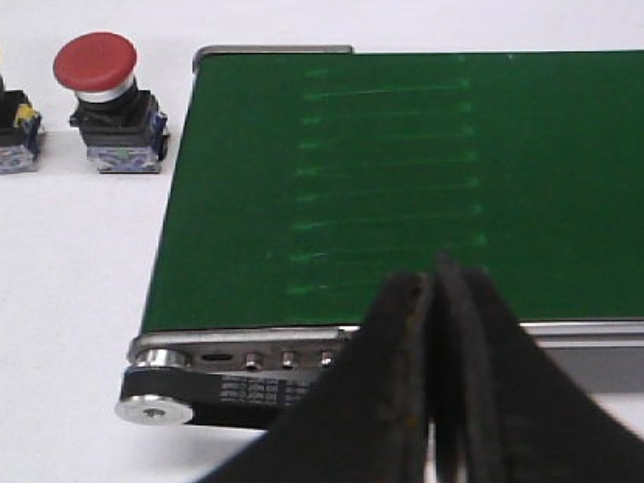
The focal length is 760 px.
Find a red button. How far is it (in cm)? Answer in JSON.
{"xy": [95, 62], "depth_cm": 36.7}
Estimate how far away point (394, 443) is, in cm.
7.0
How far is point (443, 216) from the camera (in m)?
0.324
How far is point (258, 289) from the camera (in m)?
0.300
